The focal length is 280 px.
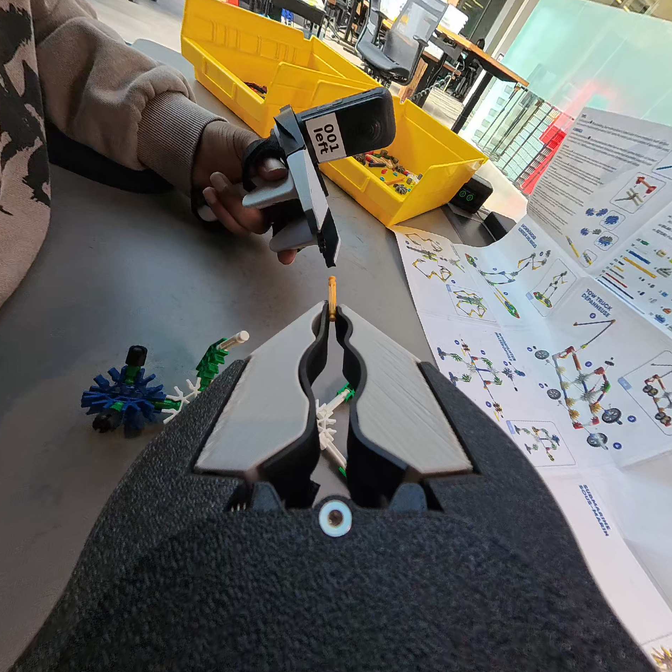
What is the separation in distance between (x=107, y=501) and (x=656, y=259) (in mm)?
497

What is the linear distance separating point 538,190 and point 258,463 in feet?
1.840

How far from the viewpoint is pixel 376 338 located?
108mm

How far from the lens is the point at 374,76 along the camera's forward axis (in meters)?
3.097

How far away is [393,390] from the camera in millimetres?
85

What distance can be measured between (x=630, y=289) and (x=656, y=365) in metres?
0.084

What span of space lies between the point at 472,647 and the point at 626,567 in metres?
0.340

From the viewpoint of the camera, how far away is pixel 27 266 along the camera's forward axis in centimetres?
19.7

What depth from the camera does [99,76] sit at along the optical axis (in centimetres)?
22.8

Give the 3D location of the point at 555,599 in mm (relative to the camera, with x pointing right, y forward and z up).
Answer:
(33, 43, -40)

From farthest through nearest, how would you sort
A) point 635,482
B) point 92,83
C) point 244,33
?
1. point 244,33
2. point 635,482
3. point 92,83

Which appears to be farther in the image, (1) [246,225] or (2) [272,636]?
(1) [246,225]

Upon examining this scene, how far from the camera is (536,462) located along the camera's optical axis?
27.3 cm

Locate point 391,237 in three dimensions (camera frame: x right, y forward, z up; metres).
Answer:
(0.084, 0.432, 0.149)

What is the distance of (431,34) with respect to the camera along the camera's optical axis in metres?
2.778

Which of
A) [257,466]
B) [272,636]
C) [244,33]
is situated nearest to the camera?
[272,636]

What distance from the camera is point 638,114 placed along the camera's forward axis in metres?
3.132

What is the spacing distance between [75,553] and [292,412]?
14.5cm

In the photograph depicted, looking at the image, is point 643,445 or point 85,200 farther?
point 643,445

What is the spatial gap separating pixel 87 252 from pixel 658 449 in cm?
53.0

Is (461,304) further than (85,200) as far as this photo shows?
Yes

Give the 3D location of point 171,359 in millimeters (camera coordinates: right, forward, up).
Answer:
(-115, 200, -17)

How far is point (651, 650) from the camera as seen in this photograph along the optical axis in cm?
20.6
